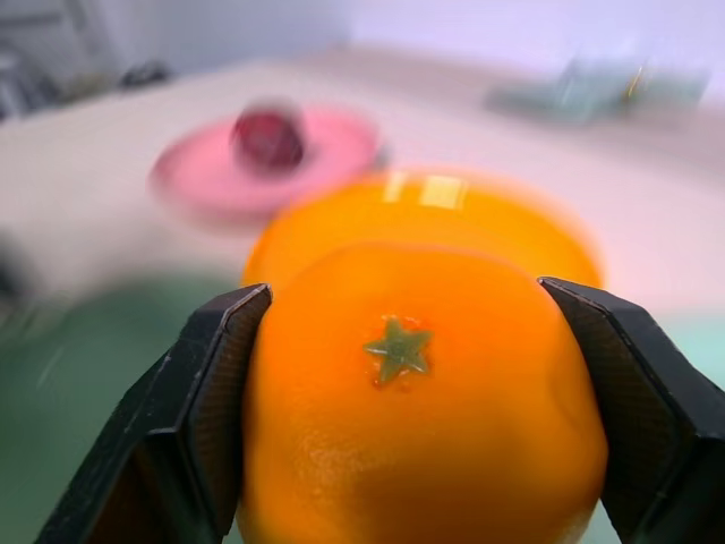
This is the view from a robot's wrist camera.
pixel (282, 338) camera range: 3 inches
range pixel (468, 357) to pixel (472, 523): 1 inch
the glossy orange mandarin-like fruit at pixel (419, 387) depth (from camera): 3 inches
